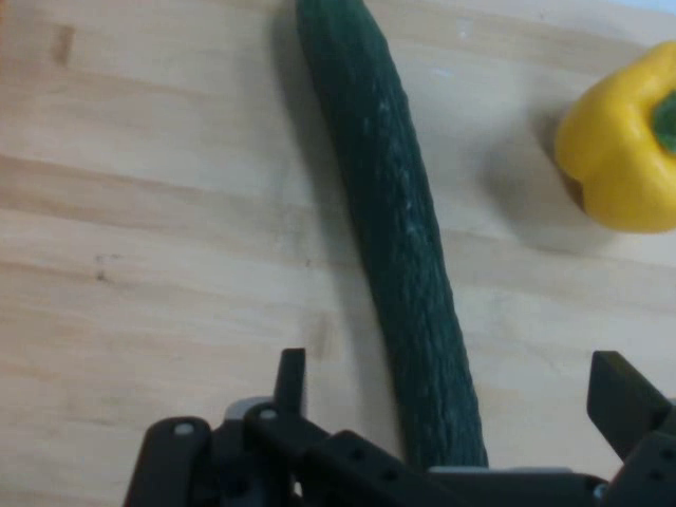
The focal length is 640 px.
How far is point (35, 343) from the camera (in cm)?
28.6
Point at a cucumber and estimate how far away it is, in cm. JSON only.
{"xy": [355, 78], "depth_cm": 29.0}
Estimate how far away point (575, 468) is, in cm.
31.1
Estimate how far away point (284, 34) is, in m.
0.33
